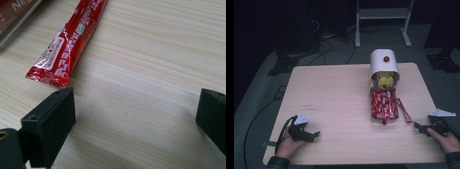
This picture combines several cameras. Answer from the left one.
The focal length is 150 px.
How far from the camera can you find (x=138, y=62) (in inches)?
4.82

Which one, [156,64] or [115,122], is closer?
[115,122]

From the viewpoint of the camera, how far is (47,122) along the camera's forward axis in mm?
61

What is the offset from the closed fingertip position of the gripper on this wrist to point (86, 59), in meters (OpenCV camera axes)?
(-0.036, -0.029, 0.014)

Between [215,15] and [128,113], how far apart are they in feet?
0.446

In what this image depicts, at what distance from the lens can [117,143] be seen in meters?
0.093

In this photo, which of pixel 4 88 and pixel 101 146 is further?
pixel 4 88

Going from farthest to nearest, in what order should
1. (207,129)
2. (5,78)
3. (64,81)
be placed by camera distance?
(5,78), (64,81), (207,129)

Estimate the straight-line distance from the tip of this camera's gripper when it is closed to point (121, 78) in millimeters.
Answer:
16

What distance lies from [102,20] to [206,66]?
10.1 cm

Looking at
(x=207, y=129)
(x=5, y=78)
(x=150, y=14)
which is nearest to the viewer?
(x=207, y=129)

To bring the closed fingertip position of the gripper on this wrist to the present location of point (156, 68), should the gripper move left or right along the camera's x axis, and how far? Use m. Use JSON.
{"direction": "right", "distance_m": 0.020}

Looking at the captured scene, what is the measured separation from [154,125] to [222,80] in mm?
65

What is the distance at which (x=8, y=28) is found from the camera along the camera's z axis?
12.9cm

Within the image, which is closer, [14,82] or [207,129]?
[207,129]

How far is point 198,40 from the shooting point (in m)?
0.132

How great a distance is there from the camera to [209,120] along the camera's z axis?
77 millimetres

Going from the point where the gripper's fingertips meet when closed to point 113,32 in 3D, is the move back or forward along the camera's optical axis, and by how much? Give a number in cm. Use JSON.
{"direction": "forward", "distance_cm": 2.8}

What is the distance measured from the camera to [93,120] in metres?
0.101

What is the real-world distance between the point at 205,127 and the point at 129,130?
44 millimetres

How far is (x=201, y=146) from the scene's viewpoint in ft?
0.296

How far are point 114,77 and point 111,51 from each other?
0.026 m

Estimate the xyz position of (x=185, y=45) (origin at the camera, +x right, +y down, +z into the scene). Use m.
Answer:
(0.063, -0.034, 0.130)

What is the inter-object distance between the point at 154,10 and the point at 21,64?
0.433 ft

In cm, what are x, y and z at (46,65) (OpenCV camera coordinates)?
(-4.2, -1.2, 10.0)

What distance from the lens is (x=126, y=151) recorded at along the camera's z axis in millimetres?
91

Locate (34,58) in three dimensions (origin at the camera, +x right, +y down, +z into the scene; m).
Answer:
(-0.064, -0.022, 0.128)
